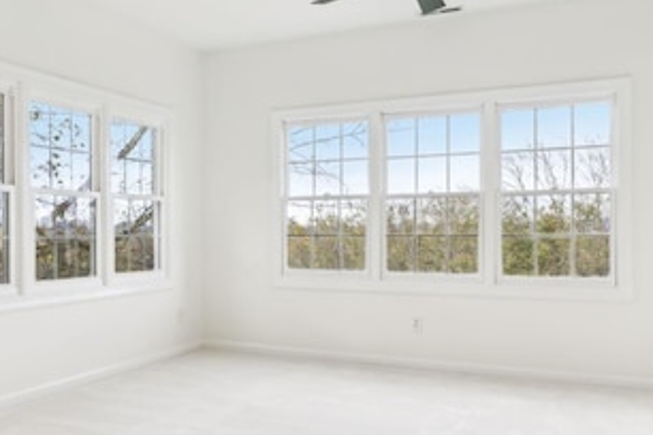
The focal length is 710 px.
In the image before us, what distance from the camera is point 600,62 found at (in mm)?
5626

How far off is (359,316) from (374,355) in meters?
0.35

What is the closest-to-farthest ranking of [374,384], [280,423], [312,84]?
1. [280,423]
2. [374,384]
3. [312,84]

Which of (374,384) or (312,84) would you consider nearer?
(374,384)

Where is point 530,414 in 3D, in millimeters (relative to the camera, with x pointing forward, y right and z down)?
(4598, 1226, 1227)

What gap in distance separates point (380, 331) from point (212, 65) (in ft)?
9.59

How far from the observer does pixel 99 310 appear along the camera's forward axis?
5.19 metres

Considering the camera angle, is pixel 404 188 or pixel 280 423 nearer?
pixel 280 423

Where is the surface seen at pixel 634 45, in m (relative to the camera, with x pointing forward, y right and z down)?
(5.55, 2.15, -1.21)

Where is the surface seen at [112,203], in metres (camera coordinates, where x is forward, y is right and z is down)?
(5.38, -1.69, -0.11)

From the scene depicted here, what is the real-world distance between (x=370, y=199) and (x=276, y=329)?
1.45 m

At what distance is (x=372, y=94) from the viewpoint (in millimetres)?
6195

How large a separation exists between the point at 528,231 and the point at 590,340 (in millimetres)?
922

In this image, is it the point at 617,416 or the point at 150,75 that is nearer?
the point at 617,416

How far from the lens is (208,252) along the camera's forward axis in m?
6.67

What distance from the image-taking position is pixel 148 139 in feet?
19.7

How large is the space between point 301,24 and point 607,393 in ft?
11.8

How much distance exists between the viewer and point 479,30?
5915 millimetres

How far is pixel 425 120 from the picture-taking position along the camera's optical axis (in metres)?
6.16

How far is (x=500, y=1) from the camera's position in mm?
5620

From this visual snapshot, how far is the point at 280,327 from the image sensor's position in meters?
6.42

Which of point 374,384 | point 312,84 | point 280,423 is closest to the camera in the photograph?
point 280,423

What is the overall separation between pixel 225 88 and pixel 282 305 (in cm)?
211
